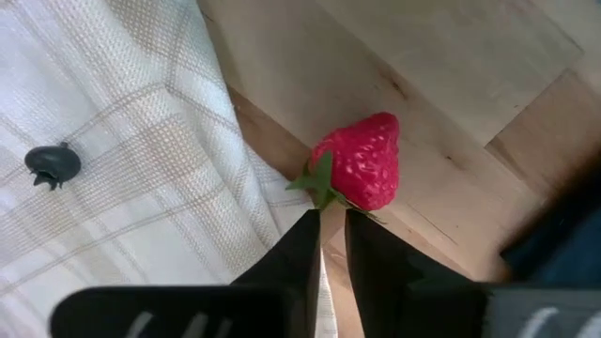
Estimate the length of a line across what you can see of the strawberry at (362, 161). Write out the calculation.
Physical size ≈ 3.1 cm
Edges: (308, 161), (397, 161)
Size in the image = 397 − 308 = 89 px
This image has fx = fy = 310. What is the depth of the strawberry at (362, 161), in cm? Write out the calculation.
Depth = focal length × physical size ÷ size in the image = 310 × 3.1 ÷ 89 = 10.8 cm
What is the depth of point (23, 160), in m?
0.11
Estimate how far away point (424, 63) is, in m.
0.11
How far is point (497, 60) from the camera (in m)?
0.11
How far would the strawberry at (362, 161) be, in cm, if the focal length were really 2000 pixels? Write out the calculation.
Depth = focal length × physical size ÷ size in the image = 2000 × 3.1 ÷ 89 = 69.7 cm
